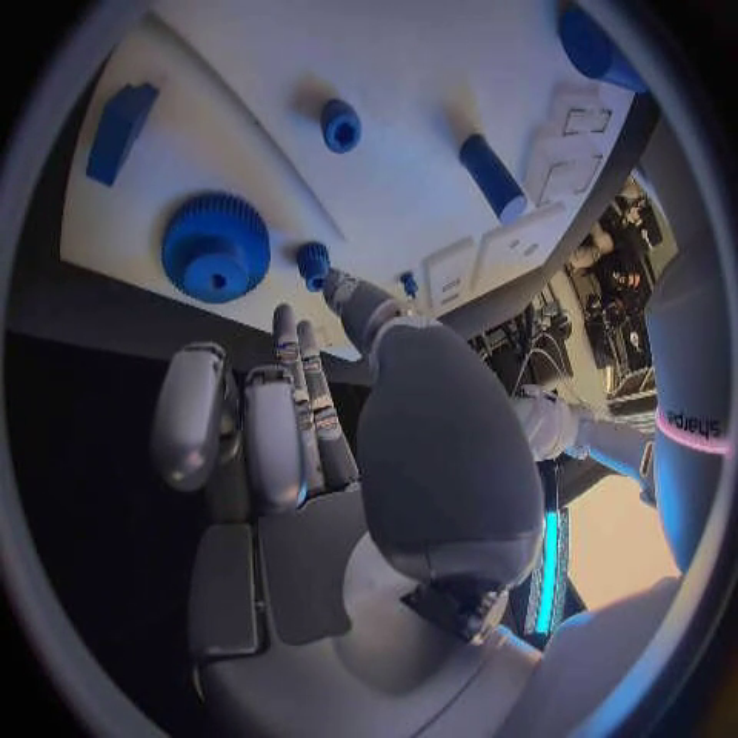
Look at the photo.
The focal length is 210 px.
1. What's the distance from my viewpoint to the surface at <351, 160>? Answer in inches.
3.0
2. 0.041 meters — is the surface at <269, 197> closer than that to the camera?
no
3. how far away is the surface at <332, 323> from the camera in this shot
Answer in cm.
23.3
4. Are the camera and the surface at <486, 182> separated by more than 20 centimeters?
no
